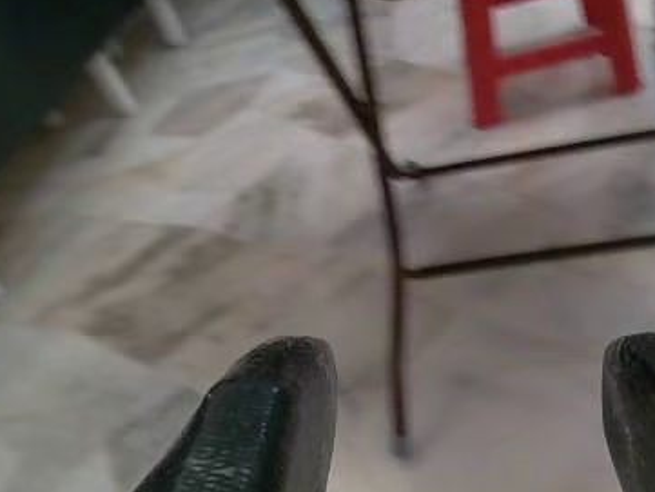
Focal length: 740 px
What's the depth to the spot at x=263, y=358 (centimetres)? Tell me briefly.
In camera coordinates, the spot at x=263, y=358 has a depth of 8.7 centimetres.
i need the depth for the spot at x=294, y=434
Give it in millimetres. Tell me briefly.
The distance between the lens and the spot at x=294, y=434 is 72 millimetres.
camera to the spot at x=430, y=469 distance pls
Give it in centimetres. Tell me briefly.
The spot at x=430, y=469 lies at roughly 91.9 centimetres from the camera.
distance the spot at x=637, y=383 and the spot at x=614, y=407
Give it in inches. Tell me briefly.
Taking depth into account, the spot at x=637, y=383 and the spot at x=614, y=407 are 0.5 inches apart.
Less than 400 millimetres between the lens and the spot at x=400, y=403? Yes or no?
no
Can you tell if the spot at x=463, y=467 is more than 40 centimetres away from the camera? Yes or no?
yes
